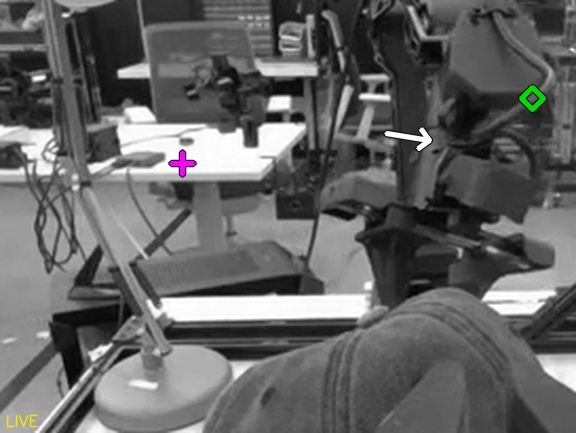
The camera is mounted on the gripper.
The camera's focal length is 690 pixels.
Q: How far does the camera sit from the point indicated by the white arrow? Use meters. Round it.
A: 0.5 m
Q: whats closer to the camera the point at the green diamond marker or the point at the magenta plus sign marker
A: the point at the green diamond marker
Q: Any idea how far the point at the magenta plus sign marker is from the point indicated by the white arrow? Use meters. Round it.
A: 1.7 m
